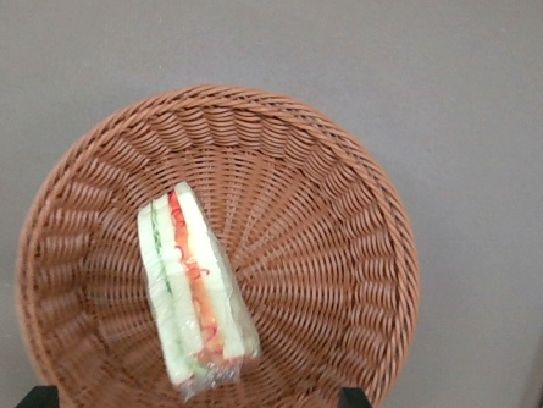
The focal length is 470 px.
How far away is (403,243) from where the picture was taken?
1.122 ft

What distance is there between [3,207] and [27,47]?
5.18 inches

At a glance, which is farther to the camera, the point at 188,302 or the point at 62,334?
the point at 62,334

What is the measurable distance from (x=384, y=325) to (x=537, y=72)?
9.58 inches

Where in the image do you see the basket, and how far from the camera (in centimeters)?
[356,262], 38.3 centimeters

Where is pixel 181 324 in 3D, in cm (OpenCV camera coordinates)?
(-5.3, 7.1, 27.1)

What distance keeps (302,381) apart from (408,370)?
9.5 cm

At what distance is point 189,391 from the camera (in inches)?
10.43

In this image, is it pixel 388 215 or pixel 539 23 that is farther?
pixel 539 23

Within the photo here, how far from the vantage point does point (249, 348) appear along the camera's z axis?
11.02 inches

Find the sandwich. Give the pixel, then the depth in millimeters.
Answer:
(195, 298), 283 millimeters

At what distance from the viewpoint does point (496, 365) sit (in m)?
0.409

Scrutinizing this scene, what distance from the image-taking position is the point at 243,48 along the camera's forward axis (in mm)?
392

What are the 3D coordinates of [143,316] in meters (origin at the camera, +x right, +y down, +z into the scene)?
(-0.104, 0.092, 0.371)

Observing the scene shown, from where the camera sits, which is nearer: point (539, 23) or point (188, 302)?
point (188, 302)

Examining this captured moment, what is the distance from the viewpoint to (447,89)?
404 millimetres

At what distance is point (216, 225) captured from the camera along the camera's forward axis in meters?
0.376

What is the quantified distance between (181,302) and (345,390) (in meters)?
0.160

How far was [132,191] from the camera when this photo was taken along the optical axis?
37.2 centimetres
